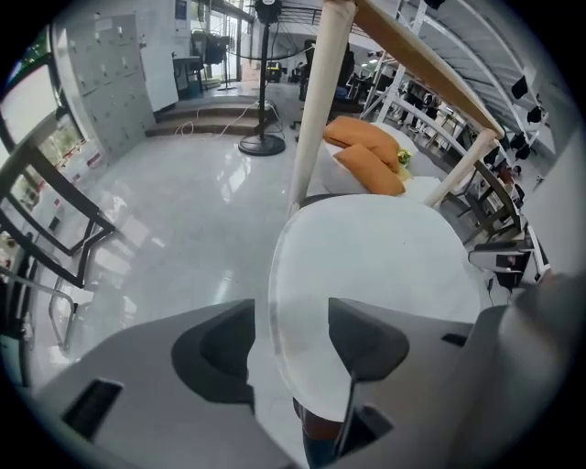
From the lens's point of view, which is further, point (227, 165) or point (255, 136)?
point (255, 136)

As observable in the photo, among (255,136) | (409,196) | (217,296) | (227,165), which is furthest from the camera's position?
(255,136)

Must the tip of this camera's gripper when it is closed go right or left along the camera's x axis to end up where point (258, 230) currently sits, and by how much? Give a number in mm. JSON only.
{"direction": "left", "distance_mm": 174}

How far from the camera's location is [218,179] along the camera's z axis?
0.87 meters

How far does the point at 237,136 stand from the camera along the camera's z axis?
4.001 feet

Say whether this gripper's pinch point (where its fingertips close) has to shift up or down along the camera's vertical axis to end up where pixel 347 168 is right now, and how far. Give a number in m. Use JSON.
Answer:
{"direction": "up", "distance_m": 0.376}

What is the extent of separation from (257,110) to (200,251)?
164.3 centimetres

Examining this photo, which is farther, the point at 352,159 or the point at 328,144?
the point at 328,144

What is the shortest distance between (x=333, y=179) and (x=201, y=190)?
845 mm

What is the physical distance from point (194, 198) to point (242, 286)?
2.082 feet

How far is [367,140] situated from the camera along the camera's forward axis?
0.69 meters

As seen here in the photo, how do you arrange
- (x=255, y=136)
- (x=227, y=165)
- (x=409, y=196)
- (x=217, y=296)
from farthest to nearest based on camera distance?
(x=255, y=136), (x=227, y=165), (x=409, y=196), (x=217, y=296)

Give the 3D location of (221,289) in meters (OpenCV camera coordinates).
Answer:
(-0.300, 0.255, 0.534)

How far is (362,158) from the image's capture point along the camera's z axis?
24.39 inches

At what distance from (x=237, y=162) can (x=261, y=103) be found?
20.12 inches

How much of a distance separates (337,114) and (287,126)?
2.099ft

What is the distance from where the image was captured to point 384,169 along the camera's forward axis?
591 millimetres

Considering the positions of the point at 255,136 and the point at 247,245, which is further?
the point at 255,136

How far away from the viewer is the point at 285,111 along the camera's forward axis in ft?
4.93

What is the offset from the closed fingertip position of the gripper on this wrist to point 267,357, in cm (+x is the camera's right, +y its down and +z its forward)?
(-9.7, 43.9, 30.9)

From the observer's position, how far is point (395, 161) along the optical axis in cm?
68.2

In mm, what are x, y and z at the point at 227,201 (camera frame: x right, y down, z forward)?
(-377, -166, 777)

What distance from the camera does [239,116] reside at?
1.30 metres

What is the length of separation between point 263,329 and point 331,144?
3.528ft

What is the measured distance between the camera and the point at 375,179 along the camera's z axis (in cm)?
57.6

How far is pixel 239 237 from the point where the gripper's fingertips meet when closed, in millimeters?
619

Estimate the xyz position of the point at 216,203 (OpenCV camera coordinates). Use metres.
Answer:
(-0.442, -0.154, 0.761)
